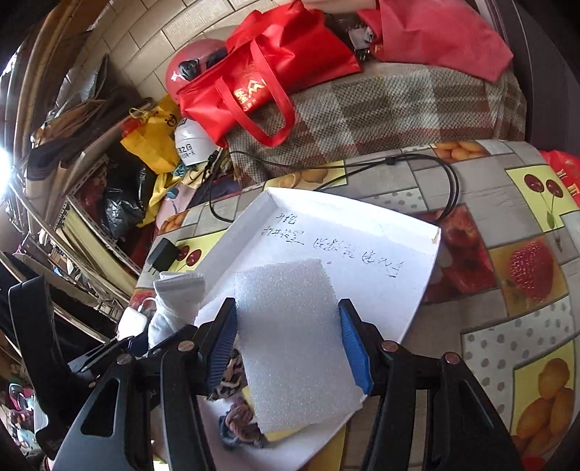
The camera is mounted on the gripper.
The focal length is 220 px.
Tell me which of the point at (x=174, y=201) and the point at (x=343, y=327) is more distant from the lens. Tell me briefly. The point at (x=174, y=201) is farther.
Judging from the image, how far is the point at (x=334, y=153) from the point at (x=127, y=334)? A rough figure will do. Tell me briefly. Somewhere around 57 centimetres.
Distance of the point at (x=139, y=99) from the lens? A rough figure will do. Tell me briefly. I'd estimate 64 centimetres.
